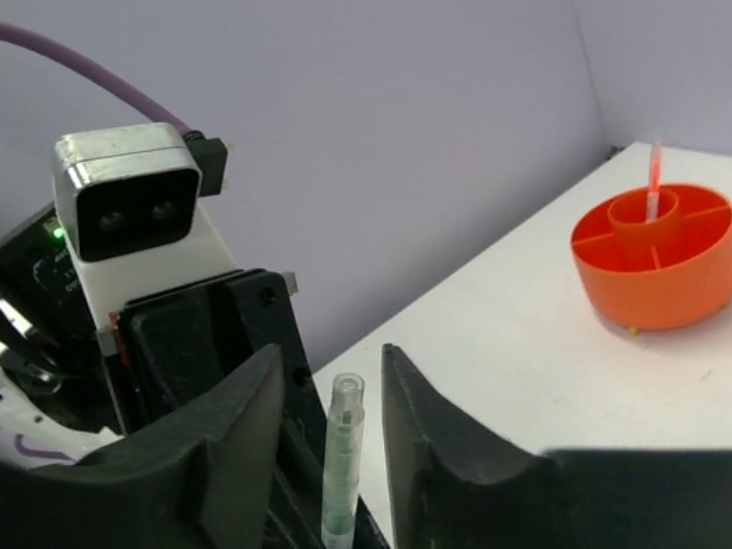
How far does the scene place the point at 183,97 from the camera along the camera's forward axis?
0.638 meters

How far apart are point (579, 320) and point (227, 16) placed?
53.4 centimetres

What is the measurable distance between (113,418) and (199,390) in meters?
0.151

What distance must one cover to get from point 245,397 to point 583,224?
22.64 inches

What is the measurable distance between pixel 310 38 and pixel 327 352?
1.416 ft

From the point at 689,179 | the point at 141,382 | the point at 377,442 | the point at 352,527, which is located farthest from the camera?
the point at 689,179

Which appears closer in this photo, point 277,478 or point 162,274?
point 277,478

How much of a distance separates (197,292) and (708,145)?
0.793 metres

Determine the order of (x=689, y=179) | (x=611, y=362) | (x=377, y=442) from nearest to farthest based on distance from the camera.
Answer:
1. (x=611, y=362)
2. (x=377, y=442)
3. (x=689, y=179)

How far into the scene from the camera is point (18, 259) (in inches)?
9.15

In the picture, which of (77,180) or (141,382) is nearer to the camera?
(77,180)

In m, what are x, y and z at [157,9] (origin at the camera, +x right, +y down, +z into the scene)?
(-0.229, -0.291, 0.598)

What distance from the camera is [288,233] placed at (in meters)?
0.744

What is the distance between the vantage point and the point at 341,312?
0.814m

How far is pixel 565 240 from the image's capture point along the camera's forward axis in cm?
75.7

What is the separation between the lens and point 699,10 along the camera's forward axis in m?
0.659

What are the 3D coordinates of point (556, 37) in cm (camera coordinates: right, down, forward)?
(28.1, -35.1, 82.0)

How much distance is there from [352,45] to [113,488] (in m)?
0.721

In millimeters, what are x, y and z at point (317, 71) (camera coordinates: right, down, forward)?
(-61, -255, 692)

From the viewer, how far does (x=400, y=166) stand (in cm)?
78.1

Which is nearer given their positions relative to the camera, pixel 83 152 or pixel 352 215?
pixel 83 152

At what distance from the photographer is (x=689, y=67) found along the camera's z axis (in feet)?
2.345

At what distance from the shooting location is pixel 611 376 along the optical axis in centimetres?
55.1
